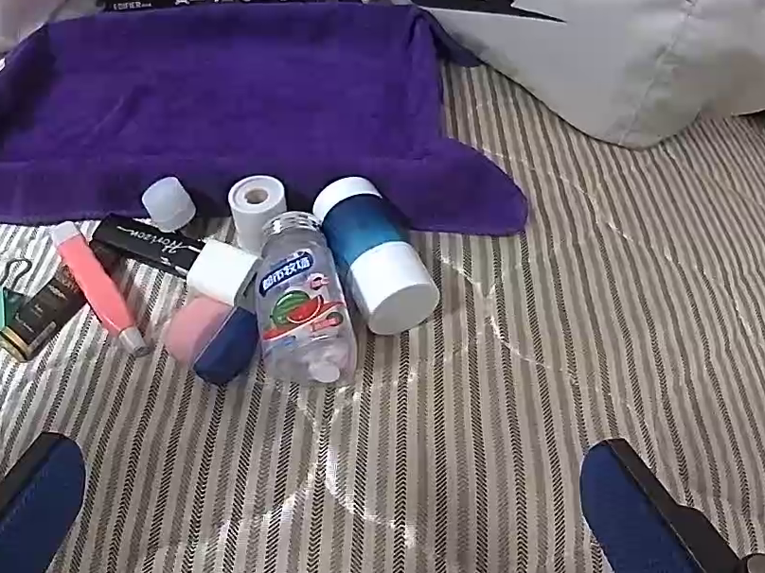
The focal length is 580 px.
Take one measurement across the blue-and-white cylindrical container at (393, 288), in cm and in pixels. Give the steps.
Physical size ~ 8.1 cm
Opposite edges: (338, 180), (412, 327)
Apparent size = sqrt((412 - 338)**2 + (327 - 180)**2) = 165 px
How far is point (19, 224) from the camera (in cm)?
32.8
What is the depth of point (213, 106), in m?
0.390
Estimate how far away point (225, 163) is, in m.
0.298
